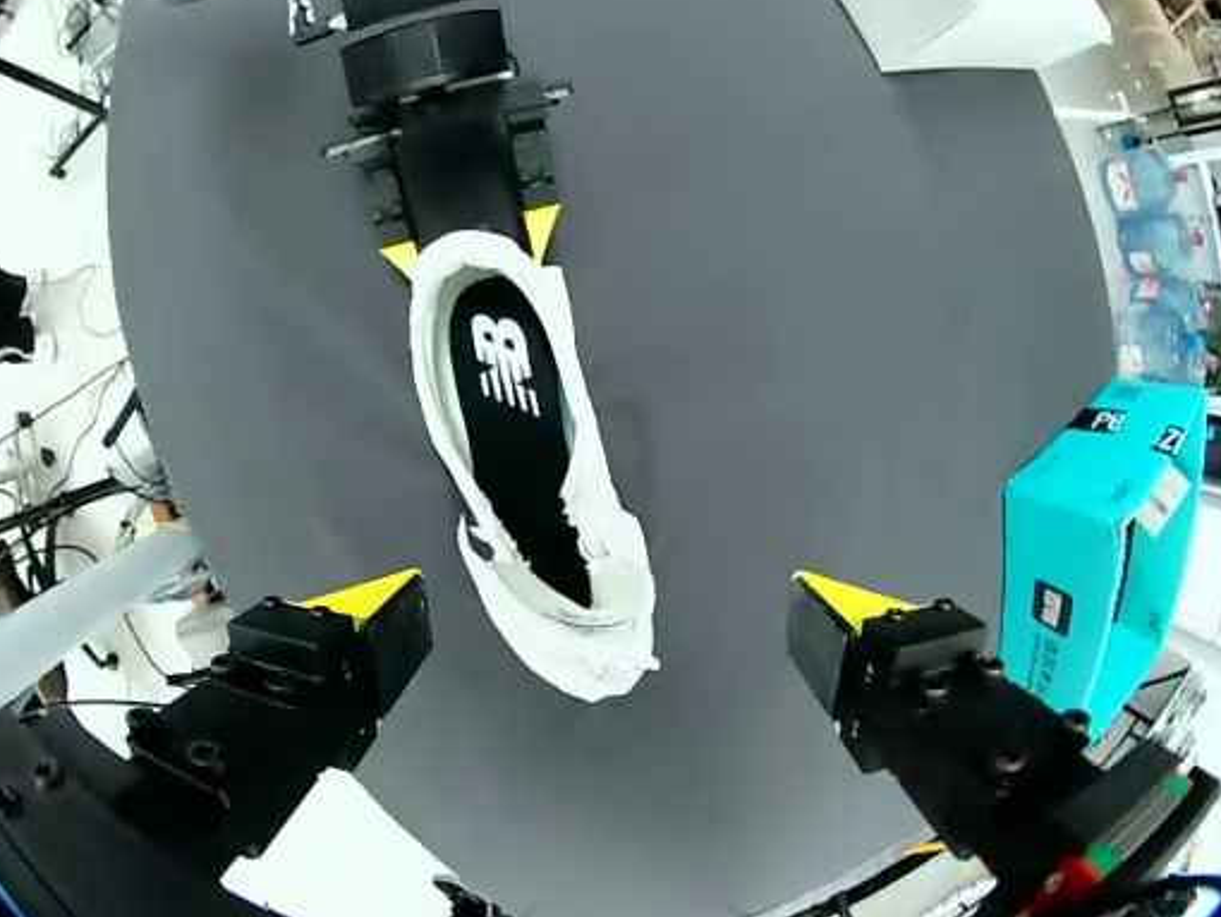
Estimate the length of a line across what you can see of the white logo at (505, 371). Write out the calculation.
Actual size ≈ 4.5 cm
Endpoints: (494, 320), (512, 404)
Size in the image = √((512 − 494)² + (404 − 320)²) = 86 px
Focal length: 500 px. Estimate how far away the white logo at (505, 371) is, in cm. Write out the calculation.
Distance = focal length × actual size ÷ size in the image = 500 × 4.5 ÷ 86 = 26.2 cm
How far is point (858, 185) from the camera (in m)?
0.326
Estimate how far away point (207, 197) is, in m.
0.269
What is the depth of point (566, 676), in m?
0.264
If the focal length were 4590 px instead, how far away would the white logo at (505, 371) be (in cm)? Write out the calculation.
Distance = focal length × actual size ÷ size in the image = 4590 × 4.5 ÷ 86 = 240.2 cm
